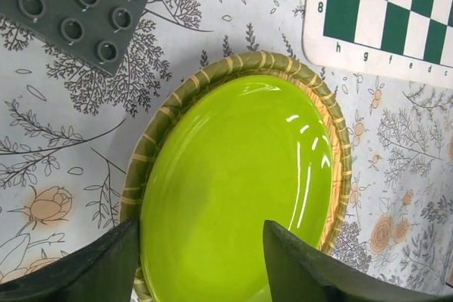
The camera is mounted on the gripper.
> Hey, is the plate near [240, 174] off to the left of your fingertips? Write 1 for yes and 0 for no.
0
> is the grey studded baseplate right of the gripper? Write 1 for yes and 0 for no.
0
> Does a forward move of 2 centimeters leave the gripper's fingertips short of the plate near [240, 174]? Write 1 for yes and 0 for no.
1
